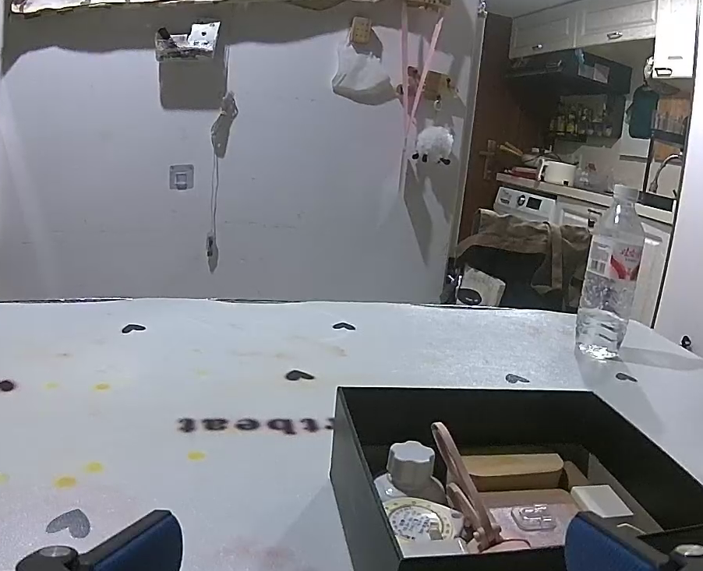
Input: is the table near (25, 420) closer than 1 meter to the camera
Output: Yes.
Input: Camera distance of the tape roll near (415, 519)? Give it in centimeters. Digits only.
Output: 31.6
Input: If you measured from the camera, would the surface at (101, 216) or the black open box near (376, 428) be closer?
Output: black open box near (376, 428)
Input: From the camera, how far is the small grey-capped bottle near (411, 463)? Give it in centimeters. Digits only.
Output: 34.9
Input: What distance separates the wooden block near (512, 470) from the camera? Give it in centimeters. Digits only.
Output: 36.4
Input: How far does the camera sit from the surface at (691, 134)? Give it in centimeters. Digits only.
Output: 188.8
